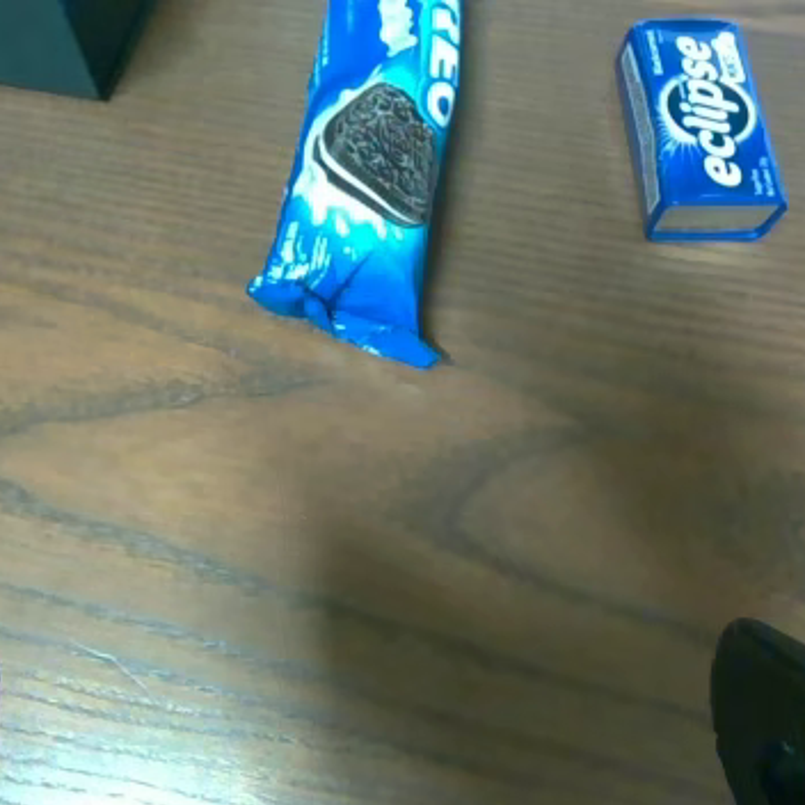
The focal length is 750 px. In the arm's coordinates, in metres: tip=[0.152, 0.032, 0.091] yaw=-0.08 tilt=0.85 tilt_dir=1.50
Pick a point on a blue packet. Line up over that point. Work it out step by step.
Blue packet: at (337, 282)
Going straight down, the gripper lands at: (348, 710)
Gap right in the image ≈ -0.002 m
Gap up in the image ≈ 0.104 m
Image right, in the arm's axes = (cos(yaw), sin(yaw)) = (cos(-0.08), sin(-0.08)) = (0.997, -0.080)
Image up, in the arm's axes = (-sin(yaw), cos(yaw)) = (0.080, 0.997)
Move = gap right × image right + gap up × image up = -0.002 × (0.997, -0.080) + 0.104 × (0.080, 0.997) = (0.006, 0.104) m
Goal = tip + move = (0.152, 0.032) + (0.006, 0.104) = (0.158, 0.136) m
Length of the move = √(0.006² + 0.104²) = 0.104 m
Lined up before moving (within 0.02 m)? 0.104 ≥ 0.02, so no
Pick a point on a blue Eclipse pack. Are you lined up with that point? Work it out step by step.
Blue Eclipse pack: at (707, 172)
Going straight down, the gripper lands at: (348, 710)
Gap right in the image ≈ 0.111 m
Gap up in the image ≈ 0.153 m
Image right, in the arm's axes = (cos(yaw), sin(yaw)) = (cos(-0.08), sin(-0.08)) = (0.997, -0.080)
Image up, in the arm's axes = (-sin(yaw), cos(yaw)) = (0.080, 0.997)
Move = gap right × image right + gap up × image up = 0.111 × (0.997, -0.080) + 0.153 × (0.080, 0.997) = (0.123, 0.144) m
Goal = tip + move = (0.152, 0.032) + (0.123, 0.144) = (0.275, 0.176) m
Length of the move = √(0.123² + 0.144²) = 0.189 m
Lined up (within 0.02 m)? 0.189 ≥ 0.02, so no
